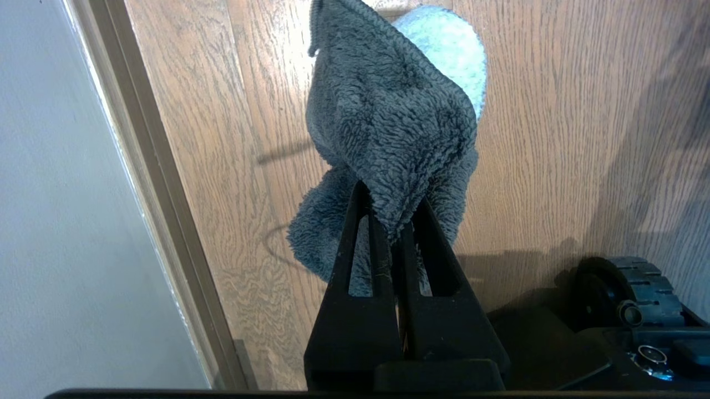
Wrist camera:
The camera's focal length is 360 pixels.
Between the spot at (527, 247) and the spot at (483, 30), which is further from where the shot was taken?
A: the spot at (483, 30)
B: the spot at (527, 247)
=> B
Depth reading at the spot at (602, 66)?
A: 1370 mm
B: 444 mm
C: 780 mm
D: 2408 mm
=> B
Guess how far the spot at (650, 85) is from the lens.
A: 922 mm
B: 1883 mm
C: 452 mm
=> C
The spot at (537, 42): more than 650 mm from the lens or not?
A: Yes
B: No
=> B
